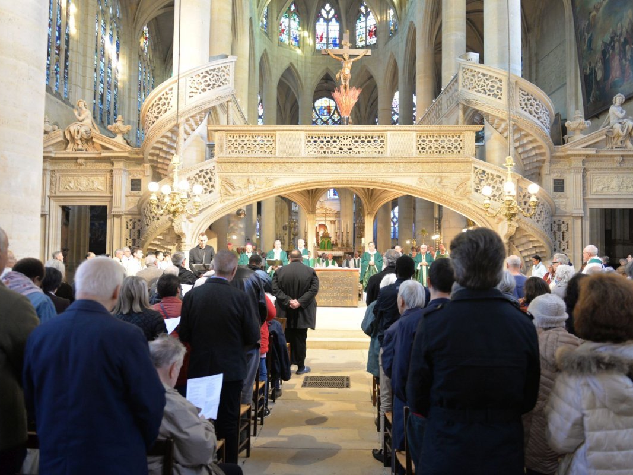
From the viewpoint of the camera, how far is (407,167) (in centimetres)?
1244

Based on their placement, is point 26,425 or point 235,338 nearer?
point 26,425

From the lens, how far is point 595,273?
2051mm

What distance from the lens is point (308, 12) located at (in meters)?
30.5

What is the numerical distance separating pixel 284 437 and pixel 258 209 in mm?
31578

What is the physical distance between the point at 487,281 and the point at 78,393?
60.4 inches

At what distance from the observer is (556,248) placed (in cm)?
1246

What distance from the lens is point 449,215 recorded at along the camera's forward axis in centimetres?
1606

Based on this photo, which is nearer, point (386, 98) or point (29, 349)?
point (29, 349)

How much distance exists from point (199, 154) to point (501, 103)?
7.65m

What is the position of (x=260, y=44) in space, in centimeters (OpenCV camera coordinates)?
(-286, -991, 2629)

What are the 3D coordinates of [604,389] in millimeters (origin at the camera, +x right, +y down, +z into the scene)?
(1038, 547, 1809)

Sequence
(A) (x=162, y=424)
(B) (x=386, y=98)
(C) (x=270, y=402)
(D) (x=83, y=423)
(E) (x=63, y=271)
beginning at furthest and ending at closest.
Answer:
(B) (x=386, y=98) > (C) (x=270, y=402) > (E) (x=63, y=271) > (A) (x=162, y=424) > (D) (x=83, y=423)

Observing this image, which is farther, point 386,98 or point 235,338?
point 386,98

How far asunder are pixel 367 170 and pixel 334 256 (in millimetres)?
9110

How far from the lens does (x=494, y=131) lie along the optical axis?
13.3 m

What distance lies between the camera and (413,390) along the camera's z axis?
1.96m

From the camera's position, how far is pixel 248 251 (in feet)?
34.7

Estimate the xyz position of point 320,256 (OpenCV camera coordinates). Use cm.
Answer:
(12, 62, 1695)

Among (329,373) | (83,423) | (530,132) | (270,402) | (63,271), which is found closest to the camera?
(83,423)

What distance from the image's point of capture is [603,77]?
16.2 m

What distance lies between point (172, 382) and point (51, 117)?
1600 cm

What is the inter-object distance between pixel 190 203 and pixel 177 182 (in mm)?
1166
